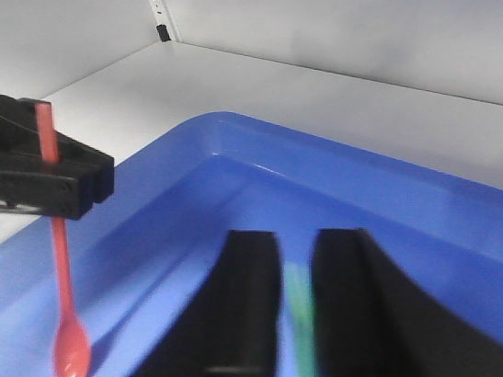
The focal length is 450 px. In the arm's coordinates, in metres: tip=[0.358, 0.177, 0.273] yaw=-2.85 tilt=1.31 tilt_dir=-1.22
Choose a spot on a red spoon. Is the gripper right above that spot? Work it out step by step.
Red spoon: pixel (72, 351)
Spot straight below the gripper: (303, 289)
Gap right in the image ≈ -0.132 m
Gap up in the image ≈ 0.043 m, ignoring height (the point only appears below the landing spot because of the viewpoint)
Image right, in the arm's axes = (cos(yaw), sin(yaw)) = (cos(-2.85), sin(-2.85)) = (-0.958, -0.287)
Image up, in the arm's axes = (-sin(yaw), cos(yaw)) = (0.287, -0.958)
Move = gap right · image right + gap up · image up = -0.132 · (-0.958, -0.287) + 0.043 · (0.287, -0.958) = (0.139, -0.003) m
Target = tip + move = (0.358, 0.177) + (0.139, -0.003) = (0.497, 0.174) m
Distance to move = √(0.139² + (-0.003)²) = 0.139 m
Lined up (within 0.02 m)? 0.139 ≥ 0.02, so no
